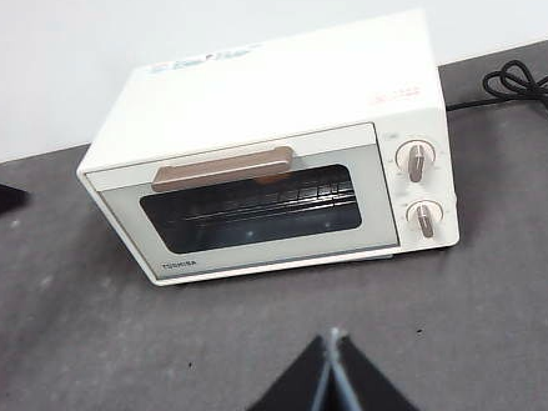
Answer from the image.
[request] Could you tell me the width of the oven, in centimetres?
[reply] 36
